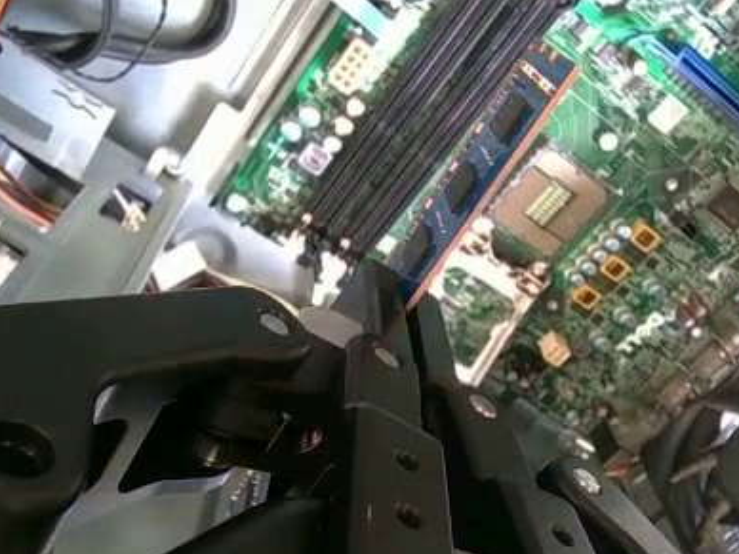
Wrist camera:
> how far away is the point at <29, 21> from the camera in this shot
30.1 cm, roughly.
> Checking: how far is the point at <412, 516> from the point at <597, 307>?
Roughly 29.7 cm in a straight line.
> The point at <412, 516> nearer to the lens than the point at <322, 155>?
yes
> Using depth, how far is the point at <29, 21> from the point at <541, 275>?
The distance is about 24.0 cm.
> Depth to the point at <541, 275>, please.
I'd say 34.8 cm.
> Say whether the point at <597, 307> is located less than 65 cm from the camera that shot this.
yes
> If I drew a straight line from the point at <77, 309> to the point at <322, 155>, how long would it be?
Roughly 23.3 cm.
